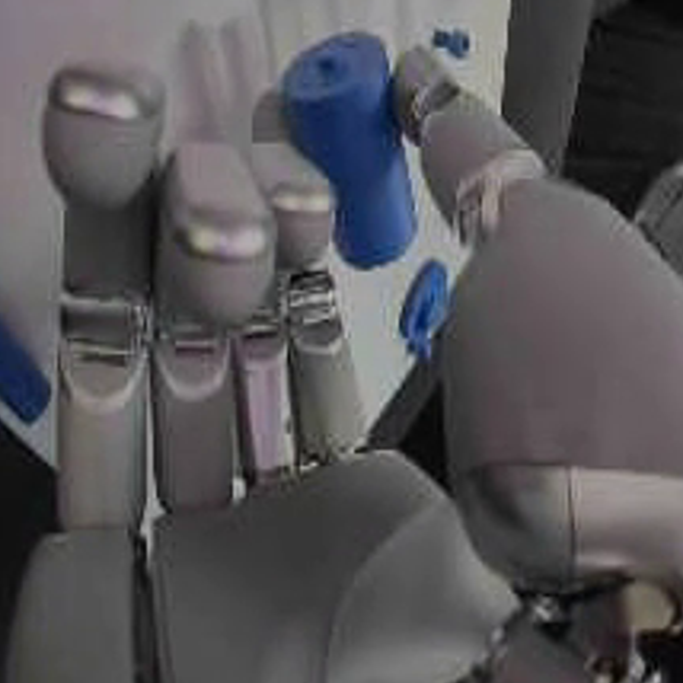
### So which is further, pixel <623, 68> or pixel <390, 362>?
pixel <623, 68>

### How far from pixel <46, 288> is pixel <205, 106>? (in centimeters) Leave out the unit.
7.5

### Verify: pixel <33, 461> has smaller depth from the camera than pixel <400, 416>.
yes

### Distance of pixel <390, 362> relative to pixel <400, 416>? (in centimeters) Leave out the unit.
14.3

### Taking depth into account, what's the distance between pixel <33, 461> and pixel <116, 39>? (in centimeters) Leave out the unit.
12.9

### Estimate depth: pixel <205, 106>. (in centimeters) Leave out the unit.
13.7

